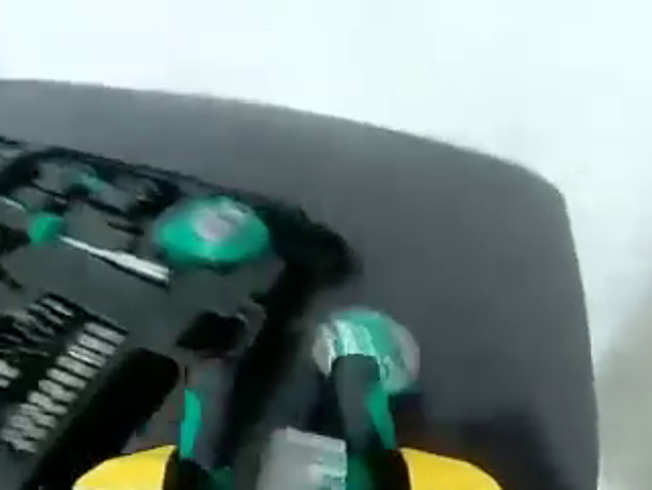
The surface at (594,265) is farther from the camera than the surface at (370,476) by 15.0 inches.
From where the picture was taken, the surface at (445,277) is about 10.5 inches away.
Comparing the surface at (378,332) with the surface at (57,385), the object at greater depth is the surface at (378,332).
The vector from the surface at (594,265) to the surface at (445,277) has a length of 13.5 inches.
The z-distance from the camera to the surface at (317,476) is 5.9 inches.
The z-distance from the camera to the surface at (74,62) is 22.5 inches.
